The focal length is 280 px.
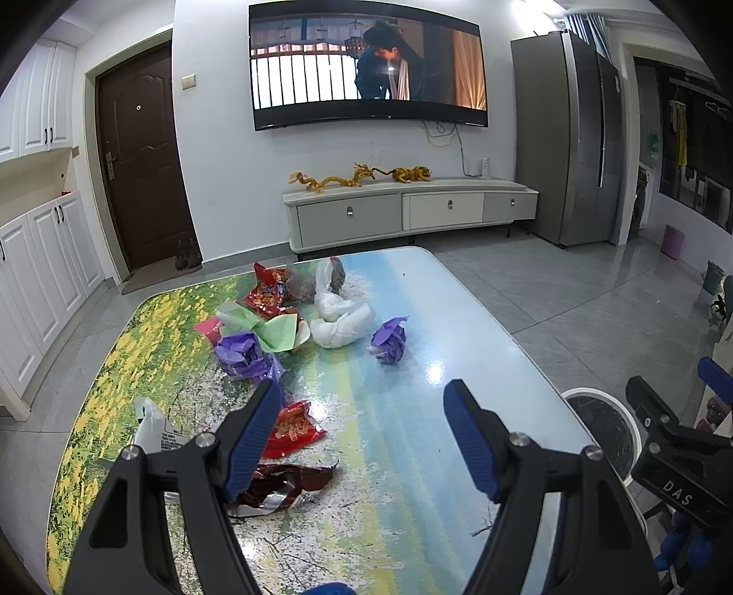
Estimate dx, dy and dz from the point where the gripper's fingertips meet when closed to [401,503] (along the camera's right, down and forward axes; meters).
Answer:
(0.028, 0.105, 0.034)

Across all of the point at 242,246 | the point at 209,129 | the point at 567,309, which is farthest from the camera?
the point at 242,246

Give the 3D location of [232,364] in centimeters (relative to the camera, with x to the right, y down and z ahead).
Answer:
(-12.1, 5.2, 23.9)

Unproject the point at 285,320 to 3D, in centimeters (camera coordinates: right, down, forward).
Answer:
(-8.6, 1.3, 30.5)

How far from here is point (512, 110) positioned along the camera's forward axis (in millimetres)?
1583

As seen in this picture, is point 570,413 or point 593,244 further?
point 593,244

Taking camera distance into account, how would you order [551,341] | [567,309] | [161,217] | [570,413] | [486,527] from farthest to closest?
[161,217] → [567,309] → [551,341] → [570,413] → [486,527]

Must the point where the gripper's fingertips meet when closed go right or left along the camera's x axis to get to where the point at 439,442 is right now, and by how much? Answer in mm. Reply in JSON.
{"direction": "right", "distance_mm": 63}

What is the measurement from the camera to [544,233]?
1802 mm

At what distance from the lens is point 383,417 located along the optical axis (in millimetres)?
232

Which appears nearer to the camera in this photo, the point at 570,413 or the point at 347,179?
the point at 570,413

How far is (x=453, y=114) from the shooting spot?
146.2cm

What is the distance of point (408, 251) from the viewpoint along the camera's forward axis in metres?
0.522

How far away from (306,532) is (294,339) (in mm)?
193

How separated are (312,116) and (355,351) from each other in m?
1.491

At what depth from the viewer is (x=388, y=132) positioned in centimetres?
149.5

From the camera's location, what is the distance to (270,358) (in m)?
0.262

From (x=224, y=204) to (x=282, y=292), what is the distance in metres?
1.442

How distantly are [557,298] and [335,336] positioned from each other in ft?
4.368

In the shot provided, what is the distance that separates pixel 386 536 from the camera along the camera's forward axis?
144 mm

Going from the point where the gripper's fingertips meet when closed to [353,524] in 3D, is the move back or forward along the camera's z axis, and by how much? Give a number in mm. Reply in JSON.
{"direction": "forward", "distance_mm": 22}

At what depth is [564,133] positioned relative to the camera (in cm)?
127.8

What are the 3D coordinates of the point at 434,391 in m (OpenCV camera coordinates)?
(0.067, 0.078, 0.252)

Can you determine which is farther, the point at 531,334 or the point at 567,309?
the point at 567,309

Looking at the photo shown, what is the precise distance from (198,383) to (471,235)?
2.001 meters

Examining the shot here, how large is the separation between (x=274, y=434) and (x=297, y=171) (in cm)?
160.0

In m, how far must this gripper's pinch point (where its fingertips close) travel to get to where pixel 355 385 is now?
0.141
